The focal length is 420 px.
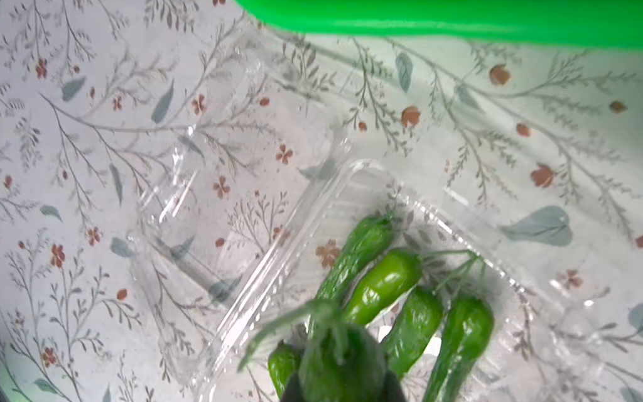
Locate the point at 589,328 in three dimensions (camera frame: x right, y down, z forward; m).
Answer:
(0.131, 0.057, 0.205)

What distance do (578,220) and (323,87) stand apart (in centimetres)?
16.3

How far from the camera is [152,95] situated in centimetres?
33.7

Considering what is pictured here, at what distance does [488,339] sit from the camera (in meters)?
0.212

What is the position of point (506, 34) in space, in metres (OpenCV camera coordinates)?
(0.063, -0.053, 0.134)

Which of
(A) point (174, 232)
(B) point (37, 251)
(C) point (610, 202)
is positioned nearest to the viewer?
(C) point (610, 202)

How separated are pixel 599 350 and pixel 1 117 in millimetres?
514

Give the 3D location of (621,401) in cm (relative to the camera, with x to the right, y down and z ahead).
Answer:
(14.2, 8.7, 19.9)

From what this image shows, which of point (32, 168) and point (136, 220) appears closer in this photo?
point (136, 220)

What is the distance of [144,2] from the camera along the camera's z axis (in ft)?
1.127

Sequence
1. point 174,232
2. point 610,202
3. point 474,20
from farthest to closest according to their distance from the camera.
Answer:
point 174,232 → point 610,202 → point 474,20

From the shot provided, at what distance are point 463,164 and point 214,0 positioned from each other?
21.7 centimetres

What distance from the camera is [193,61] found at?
1.047 feet

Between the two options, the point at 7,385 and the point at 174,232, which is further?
the point at 7,385

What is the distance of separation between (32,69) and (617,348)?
1.620ft

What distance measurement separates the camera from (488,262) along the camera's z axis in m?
0.226

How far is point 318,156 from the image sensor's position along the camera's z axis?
10.69 inches

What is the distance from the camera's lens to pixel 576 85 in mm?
206

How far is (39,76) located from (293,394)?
42.6cm

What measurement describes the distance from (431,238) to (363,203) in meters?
0.045

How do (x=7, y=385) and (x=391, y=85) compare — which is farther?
(x=7, y=385)

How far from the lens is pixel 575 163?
0.207m

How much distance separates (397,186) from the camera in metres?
0.248
